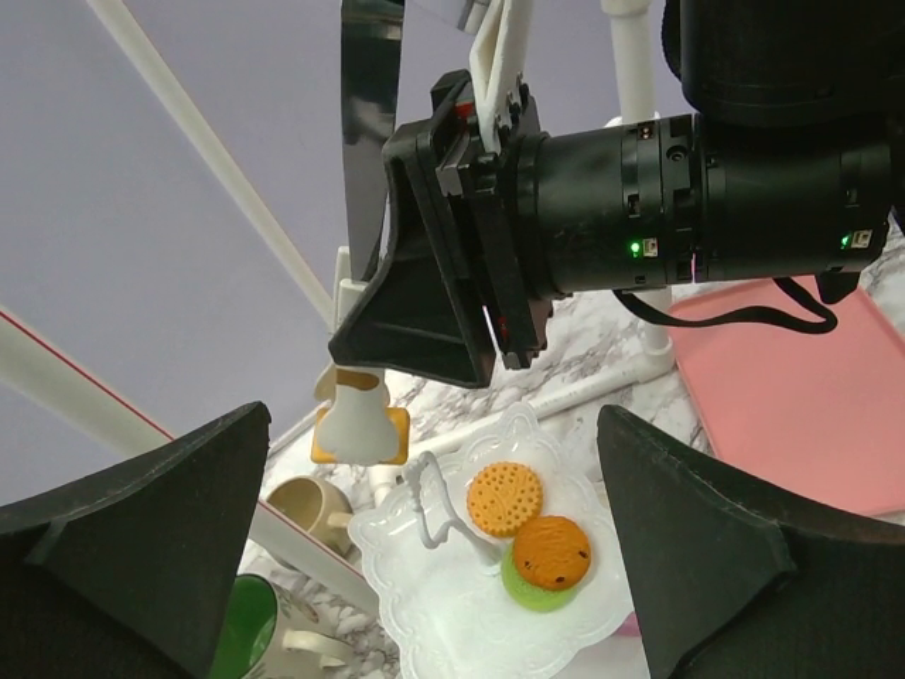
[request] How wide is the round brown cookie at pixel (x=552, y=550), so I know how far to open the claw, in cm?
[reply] around 4.2 centimeters
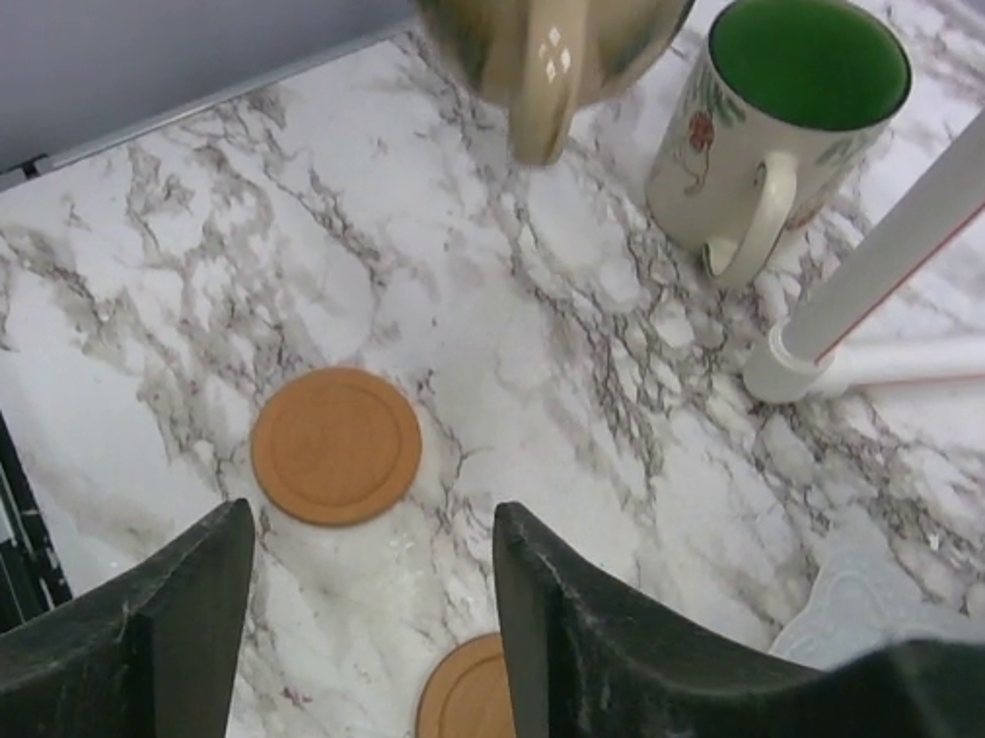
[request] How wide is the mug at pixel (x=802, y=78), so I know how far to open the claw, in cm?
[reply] around 9.7 centimeters
